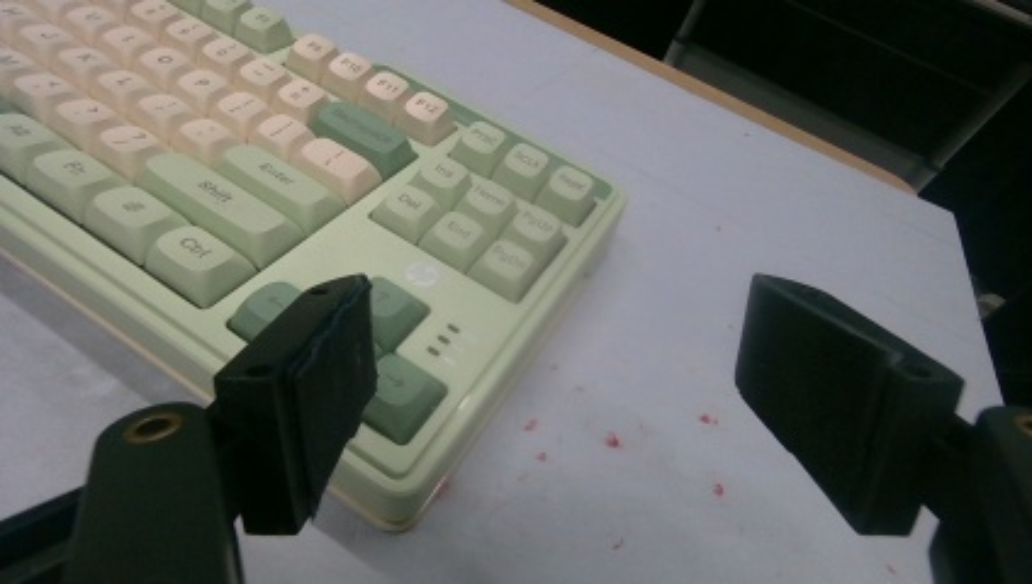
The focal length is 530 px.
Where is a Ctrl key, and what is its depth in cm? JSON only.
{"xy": [191, 261], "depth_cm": 14.0}
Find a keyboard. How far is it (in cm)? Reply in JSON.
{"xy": [237, 164], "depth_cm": 16.7}
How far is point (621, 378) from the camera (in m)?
0.192
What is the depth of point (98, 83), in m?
0.177
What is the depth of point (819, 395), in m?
0.079
